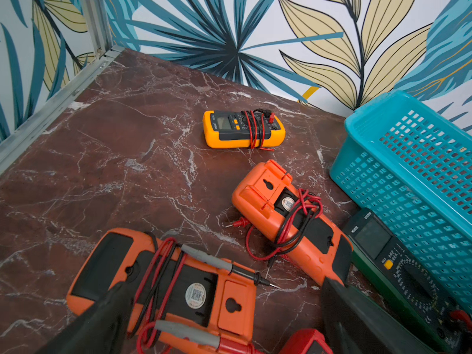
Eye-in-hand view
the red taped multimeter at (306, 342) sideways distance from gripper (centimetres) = right 7
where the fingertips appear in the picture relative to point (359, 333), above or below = above
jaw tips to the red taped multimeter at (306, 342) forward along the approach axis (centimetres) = 4
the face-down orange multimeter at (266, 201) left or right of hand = right
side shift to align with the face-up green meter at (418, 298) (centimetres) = right 25
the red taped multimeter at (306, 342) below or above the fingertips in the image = below
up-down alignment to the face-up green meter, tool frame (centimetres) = down 16
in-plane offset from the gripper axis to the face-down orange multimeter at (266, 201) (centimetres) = right 5, then down 5
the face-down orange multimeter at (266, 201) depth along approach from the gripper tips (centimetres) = 14
